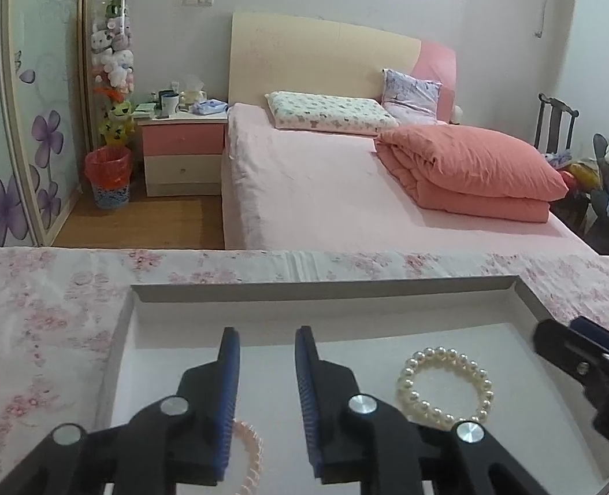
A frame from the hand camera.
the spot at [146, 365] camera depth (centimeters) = 19.7
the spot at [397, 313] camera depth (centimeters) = 26.0
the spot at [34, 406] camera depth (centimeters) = 15.1
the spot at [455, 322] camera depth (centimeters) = 26.8
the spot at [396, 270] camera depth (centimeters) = 32.5
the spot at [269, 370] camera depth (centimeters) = 21.1
